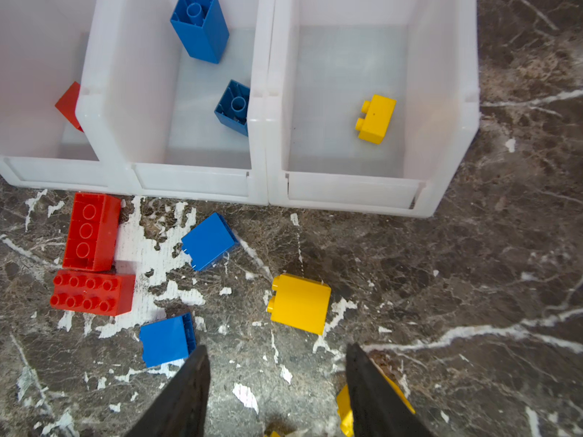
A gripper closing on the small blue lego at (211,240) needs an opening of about 4 cm.
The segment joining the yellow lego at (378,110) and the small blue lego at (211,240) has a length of 17 cm.
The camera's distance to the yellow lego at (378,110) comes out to 20 cm.
